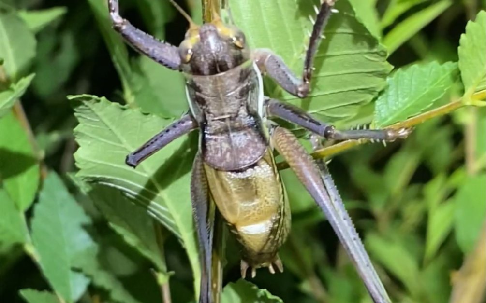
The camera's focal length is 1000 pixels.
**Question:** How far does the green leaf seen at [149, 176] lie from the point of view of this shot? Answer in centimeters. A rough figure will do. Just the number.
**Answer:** 12

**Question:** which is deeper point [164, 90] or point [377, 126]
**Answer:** point [164, 90]

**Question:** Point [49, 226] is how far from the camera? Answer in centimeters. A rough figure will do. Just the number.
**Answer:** 13

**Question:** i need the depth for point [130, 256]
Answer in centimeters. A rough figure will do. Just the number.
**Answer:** 14

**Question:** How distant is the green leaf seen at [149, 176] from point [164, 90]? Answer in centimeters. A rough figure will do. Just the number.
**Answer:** 3

